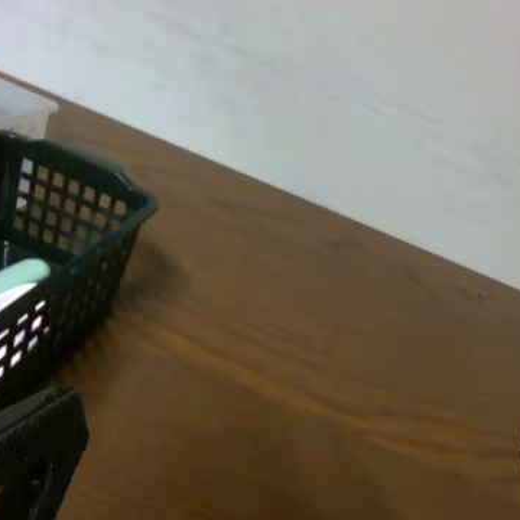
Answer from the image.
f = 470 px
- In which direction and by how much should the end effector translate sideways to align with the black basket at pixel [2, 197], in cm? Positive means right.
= -21.4
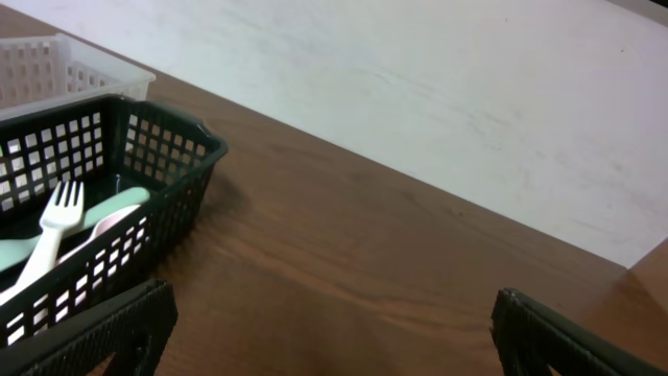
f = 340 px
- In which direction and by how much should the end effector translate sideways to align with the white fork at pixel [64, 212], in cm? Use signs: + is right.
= -21.8
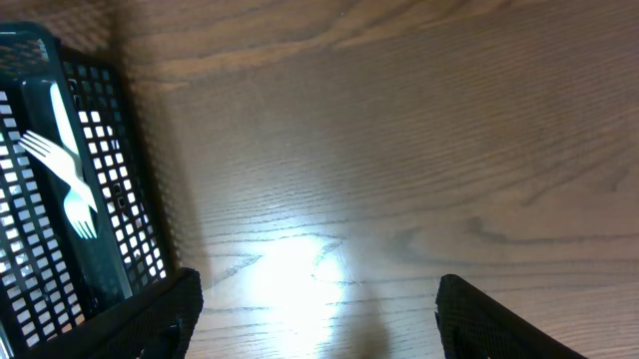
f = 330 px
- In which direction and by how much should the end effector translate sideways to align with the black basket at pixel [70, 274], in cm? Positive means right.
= -25.7
